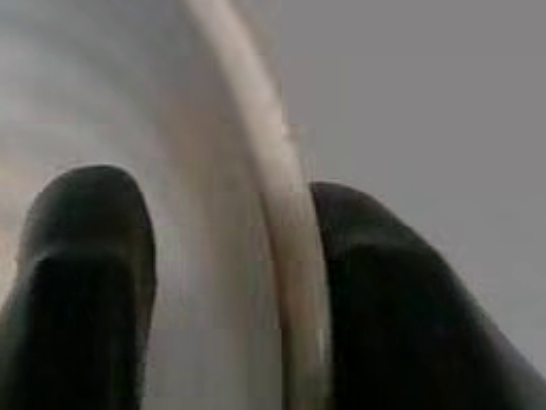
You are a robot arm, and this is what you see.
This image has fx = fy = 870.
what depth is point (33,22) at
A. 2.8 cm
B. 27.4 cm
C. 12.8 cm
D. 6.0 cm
C. 12.8 cm
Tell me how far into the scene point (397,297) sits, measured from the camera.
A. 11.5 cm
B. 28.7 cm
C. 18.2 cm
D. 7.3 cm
D. 7.3 cm
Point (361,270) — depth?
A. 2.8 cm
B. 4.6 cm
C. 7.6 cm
C. 7.6 cm
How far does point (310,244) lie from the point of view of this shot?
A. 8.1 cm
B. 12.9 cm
A. 8.1 cm
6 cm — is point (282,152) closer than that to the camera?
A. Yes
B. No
B. No
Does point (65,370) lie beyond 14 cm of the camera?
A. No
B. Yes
A. No
